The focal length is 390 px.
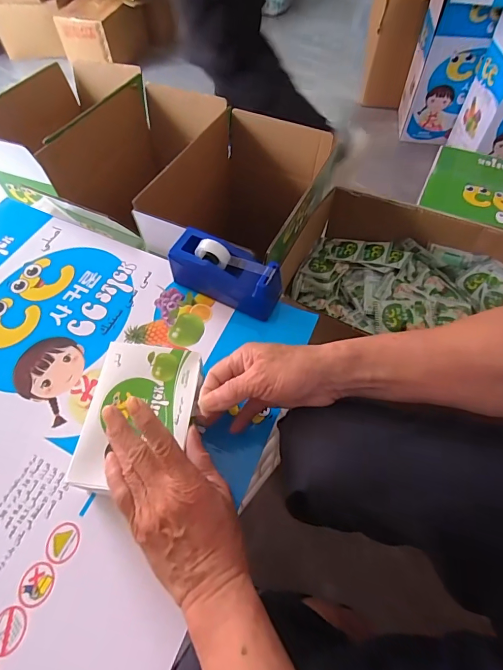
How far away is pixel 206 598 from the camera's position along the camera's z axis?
0.327 metres

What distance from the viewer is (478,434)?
1.315ft

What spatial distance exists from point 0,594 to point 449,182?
3.040 ft

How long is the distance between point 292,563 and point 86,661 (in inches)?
17.94

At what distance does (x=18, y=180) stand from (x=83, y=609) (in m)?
0.793

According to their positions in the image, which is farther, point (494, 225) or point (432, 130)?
point (432, 130)

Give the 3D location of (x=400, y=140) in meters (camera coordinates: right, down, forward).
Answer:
(0.591, -0.785, 1.471)

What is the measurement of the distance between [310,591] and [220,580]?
19.03 inches

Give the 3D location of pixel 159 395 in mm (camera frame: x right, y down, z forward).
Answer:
(-97, 58, 411)

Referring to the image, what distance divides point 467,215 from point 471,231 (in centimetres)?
3.0

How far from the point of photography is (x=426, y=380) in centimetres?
36.4

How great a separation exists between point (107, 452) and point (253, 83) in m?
1.011

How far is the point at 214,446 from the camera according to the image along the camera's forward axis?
526 millimetres

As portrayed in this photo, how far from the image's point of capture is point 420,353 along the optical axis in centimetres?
36.6

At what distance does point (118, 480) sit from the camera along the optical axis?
0.360 m

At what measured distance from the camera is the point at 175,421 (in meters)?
0.399

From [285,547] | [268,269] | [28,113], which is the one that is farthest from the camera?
[28,113]

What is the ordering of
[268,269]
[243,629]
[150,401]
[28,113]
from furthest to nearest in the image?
[28,113] > [268,269] > [150,401] > [243,629]

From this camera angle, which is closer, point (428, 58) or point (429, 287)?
point (429, 287)

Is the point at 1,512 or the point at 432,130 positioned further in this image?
the point at 432,130

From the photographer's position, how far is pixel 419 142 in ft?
4.883

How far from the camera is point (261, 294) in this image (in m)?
0.500

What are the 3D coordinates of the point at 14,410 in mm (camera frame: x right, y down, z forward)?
(-288, 86, 471)
